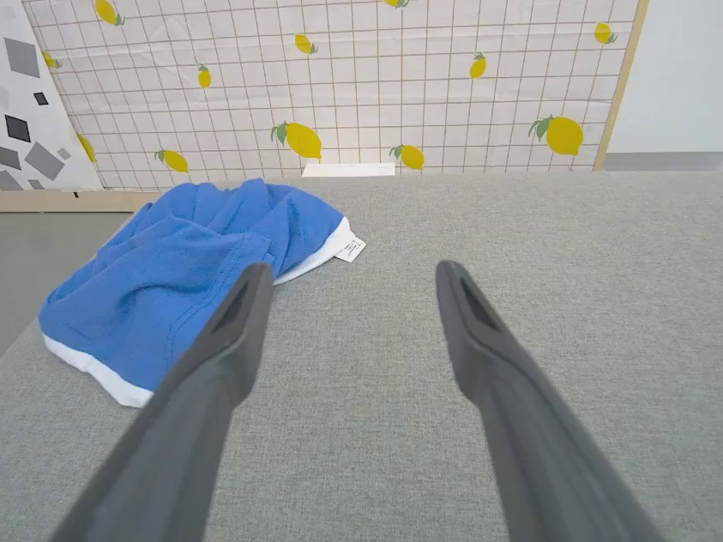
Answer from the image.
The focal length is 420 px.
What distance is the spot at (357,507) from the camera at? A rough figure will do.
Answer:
about 211 mm
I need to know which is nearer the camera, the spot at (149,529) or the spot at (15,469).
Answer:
the spot at (149,529)
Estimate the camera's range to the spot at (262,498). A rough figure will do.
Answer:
about 215 mm
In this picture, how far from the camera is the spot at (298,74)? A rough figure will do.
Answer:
about 851 mm
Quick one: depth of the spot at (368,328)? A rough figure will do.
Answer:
about 290 mm
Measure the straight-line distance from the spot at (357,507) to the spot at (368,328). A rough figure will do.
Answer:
about 111 mm
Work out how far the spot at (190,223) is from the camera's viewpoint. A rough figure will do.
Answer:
about 268 mm
